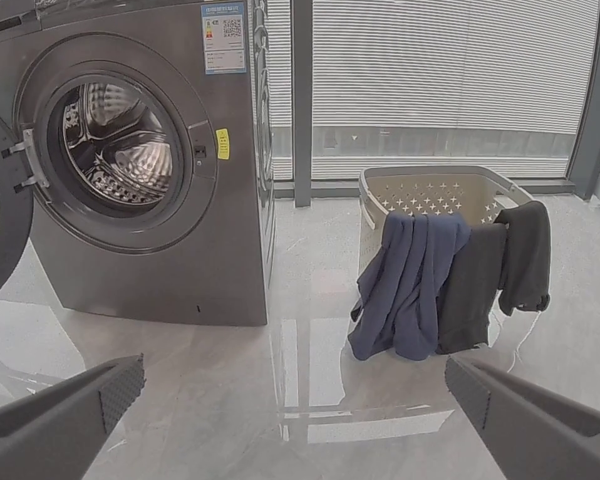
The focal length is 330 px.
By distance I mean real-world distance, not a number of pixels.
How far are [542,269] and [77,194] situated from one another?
1004mm

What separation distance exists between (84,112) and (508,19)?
1.625 meters

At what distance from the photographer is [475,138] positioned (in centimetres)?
134.5

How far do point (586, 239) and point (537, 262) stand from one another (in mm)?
846

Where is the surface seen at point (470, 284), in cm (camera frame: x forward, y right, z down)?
(62.6, 34.6, 9.7)

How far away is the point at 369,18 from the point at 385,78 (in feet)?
0.802

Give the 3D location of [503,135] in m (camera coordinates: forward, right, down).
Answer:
(1.338, 0.964, -0.467)

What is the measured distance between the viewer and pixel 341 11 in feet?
3.386

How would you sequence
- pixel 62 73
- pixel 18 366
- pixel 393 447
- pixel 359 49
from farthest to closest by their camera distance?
pixel 359 49 > pixel 18 366 > pixel 393 447 > pixel 62 73

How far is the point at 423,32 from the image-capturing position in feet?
3.545

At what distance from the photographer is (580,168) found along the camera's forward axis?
135.1 cm

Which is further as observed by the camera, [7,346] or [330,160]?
[330,160]

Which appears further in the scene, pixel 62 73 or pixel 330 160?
pixel 330 160

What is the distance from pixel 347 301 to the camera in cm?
89.1

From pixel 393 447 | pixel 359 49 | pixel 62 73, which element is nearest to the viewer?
pixel 62 73

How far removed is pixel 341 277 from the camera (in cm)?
97.0

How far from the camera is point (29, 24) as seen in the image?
38.3 cm

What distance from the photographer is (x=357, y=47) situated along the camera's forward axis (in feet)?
3.648

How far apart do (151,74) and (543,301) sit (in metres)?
0.896

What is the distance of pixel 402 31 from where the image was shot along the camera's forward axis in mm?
1077

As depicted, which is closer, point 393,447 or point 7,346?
point 393,447

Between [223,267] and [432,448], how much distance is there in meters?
0.551

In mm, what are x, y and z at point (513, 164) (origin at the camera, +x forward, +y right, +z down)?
(1428, 1068, -347)
